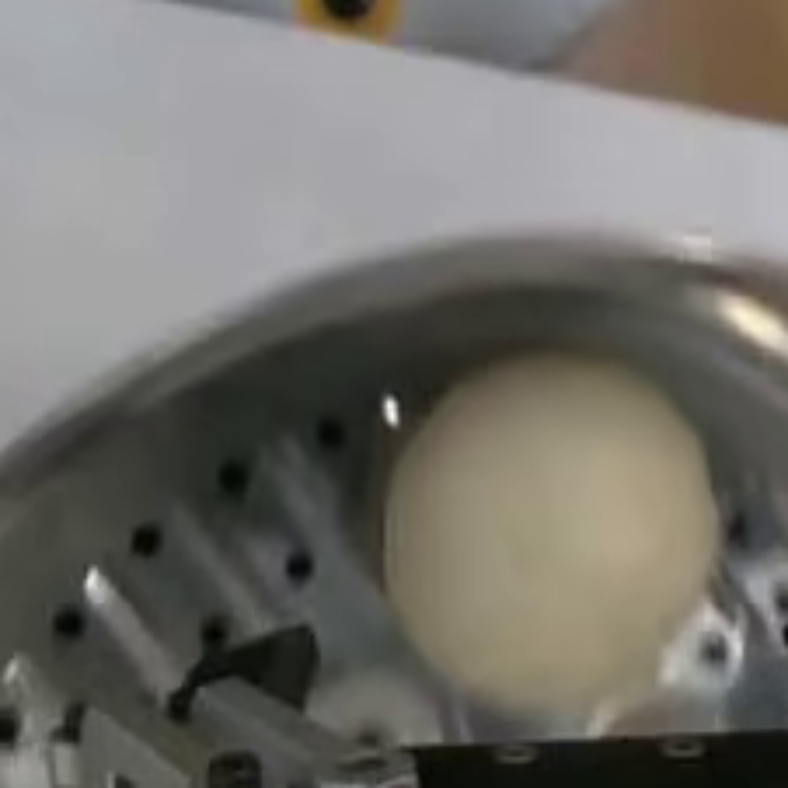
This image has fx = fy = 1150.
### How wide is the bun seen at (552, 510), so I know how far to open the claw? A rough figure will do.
Approx. 0.07 metres

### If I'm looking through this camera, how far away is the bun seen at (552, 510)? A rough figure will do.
Approx. 0.22 metres

